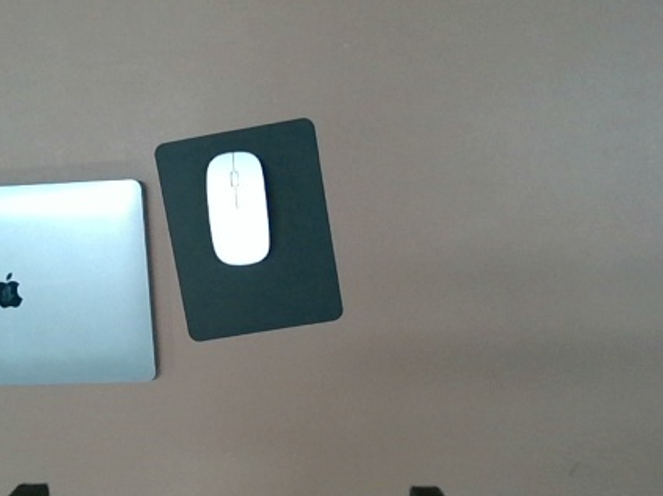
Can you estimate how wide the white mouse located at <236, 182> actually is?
Approx. 6 centimeters.
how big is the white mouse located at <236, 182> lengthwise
Approx. 11 centimeters.
